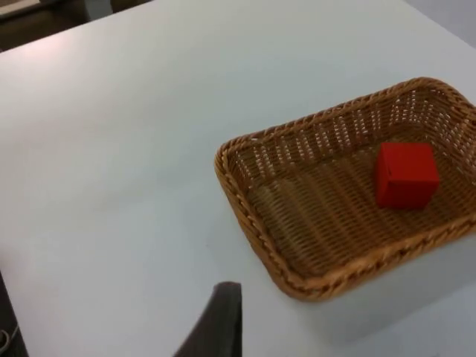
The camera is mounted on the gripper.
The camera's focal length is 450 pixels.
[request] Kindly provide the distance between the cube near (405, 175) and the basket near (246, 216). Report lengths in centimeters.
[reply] 16 centimeters
